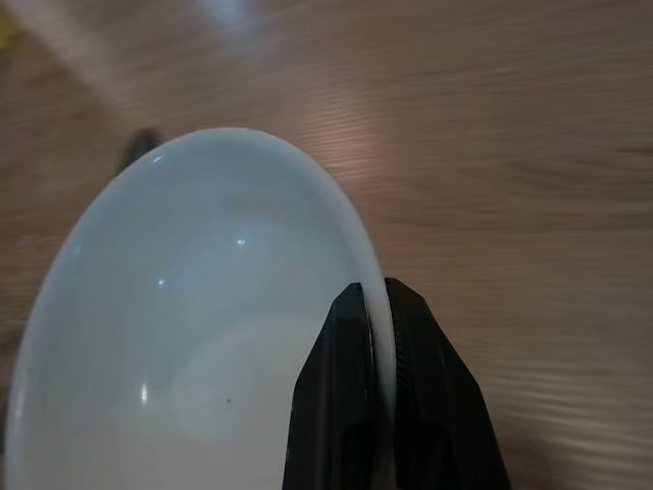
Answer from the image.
[request] Estimate the distance that separates pixel column 53, row 366 and pixel column 67, row 395. I need it in millimetres. Digits only.
[reply] 12
[request] Distance of pixel column 53, row 366 from the lens, in millimetres? Digits only.
[reply] 141
[request] At what distance from the camera does pixel column 230, row 401 appear, in millimetres? Digits only.
[reply] 137
[request] How far back from the lens is pixel column 67, row 395, in millimetres? Digits only.
[reply] 146
[request] Would you say pixel column 281, row 18 or pixel column 191, row 267 is farther from the camera?
[reply] pixel column 281, row 18
[request] Report the depth value at pixel column 629, row 198. I need it in millimetres. Digits only.
[reply] 141
